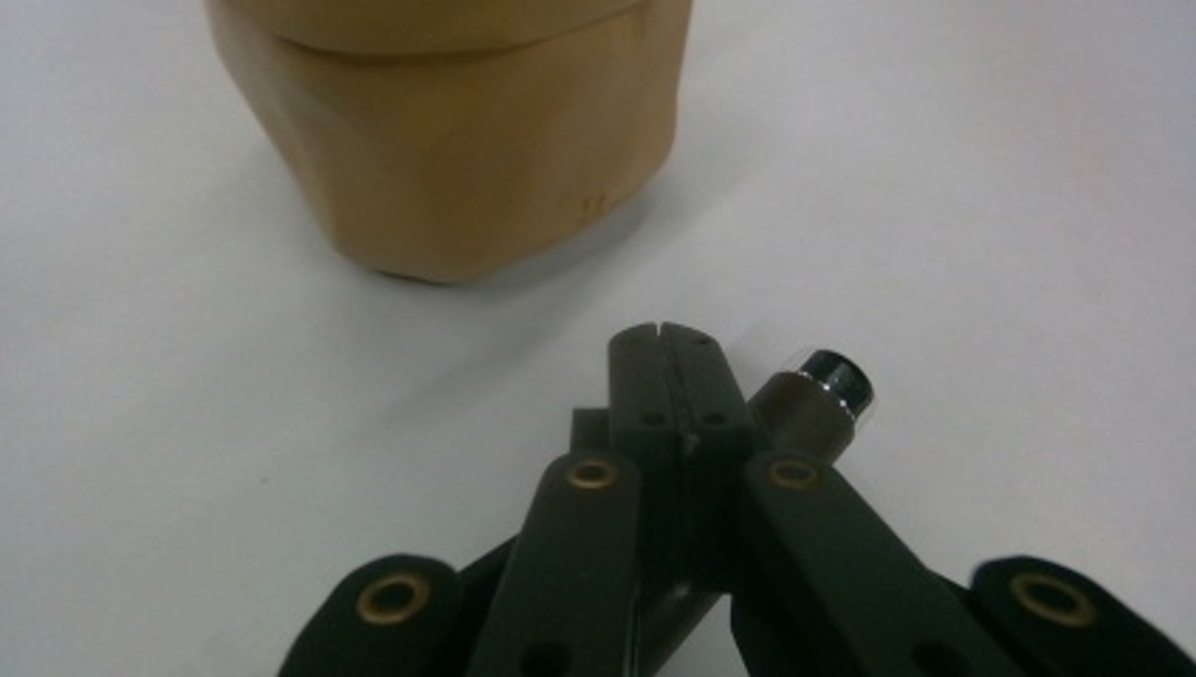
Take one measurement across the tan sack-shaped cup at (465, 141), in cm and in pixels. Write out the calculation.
Actual span ≈ 7.1 cm
Opposite edges: (275, 141), (669, 141)
Apparent span = 669 − 275 = 394 px
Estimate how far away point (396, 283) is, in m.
0.12
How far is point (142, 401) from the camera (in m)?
0.10
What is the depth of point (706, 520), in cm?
7.6
